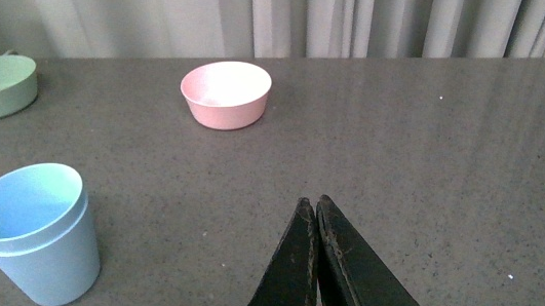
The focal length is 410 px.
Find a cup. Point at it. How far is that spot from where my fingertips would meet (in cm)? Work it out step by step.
Where the fingertips would meet: at (312, 207), depth ≈ 10.0 cm
Cup: at (30, 221), depth ≈ 33.0 cm
Ahead = object depth - fingertip depth = 33.0 - 10.0 = 23.0 cm
Right of the fingertips ≈ -21.2 cm
Down from the fingertips ≈ 6.4 cm
Total distance = √(ahead² + right² + down²) = √(23.0² + (-21.2)² + 6.4²) = 31.9 cm
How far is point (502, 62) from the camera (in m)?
0.71
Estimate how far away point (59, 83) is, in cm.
63.7
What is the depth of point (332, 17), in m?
0.66
